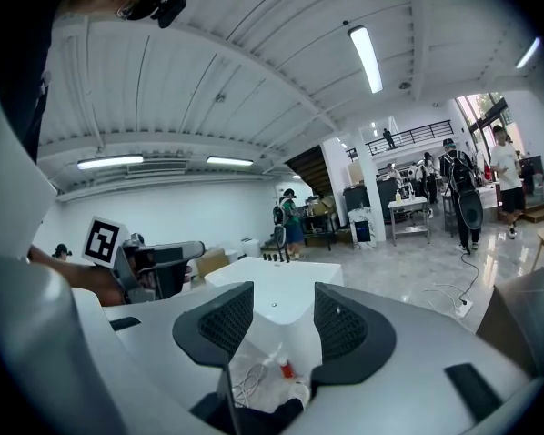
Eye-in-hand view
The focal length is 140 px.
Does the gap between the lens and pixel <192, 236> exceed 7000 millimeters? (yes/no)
No
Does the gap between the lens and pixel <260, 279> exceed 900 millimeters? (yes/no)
Yes
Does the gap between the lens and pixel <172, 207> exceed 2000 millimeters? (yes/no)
Yes
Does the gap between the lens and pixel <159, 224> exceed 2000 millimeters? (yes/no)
Yes
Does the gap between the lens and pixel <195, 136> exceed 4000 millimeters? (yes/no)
No
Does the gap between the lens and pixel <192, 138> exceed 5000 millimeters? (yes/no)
No
